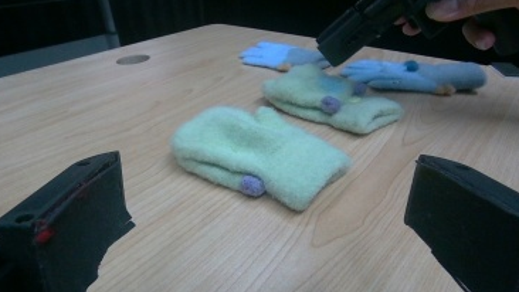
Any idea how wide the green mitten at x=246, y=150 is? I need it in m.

0.110 meters wide.

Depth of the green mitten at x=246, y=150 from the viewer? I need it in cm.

20.9 centimeters, roughly.

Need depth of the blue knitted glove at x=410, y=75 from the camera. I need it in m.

0.324 meters from the camera.

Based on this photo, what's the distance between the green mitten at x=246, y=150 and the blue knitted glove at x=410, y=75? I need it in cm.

22.7 centimeters

